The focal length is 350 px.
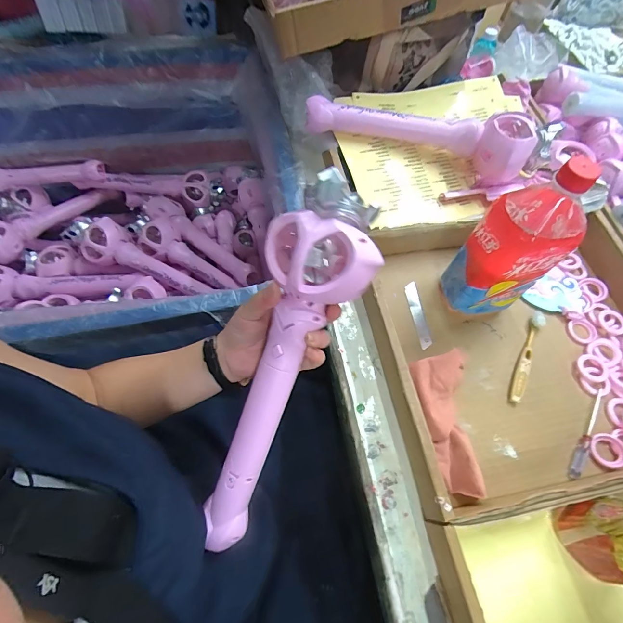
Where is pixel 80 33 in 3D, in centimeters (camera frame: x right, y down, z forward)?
(-43.7, -52.6, 66.8)

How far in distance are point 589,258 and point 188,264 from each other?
730 millimetres

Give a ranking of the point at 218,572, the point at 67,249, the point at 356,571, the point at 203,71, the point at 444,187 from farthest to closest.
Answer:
the point at 67,249
the point at 203,71
the point at 444,187
the point at 356,571
the point at 218,572

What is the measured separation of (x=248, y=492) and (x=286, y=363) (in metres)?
0.138

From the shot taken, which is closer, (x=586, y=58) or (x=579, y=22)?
(x=586, y=58)

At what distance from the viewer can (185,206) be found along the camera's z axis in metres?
0.873

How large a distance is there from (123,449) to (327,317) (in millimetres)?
189

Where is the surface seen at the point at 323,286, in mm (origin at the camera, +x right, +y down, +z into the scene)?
(10, -20, 283)

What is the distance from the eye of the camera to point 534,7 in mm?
771

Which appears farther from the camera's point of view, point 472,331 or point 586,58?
point 586,58

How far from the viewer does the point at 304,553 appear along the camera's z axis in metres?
0.453

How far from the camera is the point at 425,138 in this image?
53.8 centimetres

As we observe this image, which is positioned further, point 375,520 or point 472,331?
point 472,331

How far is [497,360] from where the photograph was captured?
1.500ft

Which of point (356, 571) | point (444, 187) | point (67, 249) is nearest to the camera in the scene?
point (356, 571)

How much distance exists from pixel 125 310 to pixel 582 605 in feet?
1.911

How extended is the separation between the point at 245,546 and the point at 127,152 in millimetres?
868

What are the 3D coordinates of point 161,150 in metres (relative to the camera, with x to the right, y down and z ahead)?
(-0.364, -0.390, 0.853)

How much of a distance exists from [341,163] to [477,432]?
1.398 feet

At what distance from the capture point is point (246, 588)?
14.18 inches

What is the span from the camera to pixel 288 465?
1.650 feet

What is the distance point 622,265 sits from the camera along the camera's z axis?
49.1cm

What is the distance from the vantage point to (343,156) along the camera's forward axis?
0.544 meters
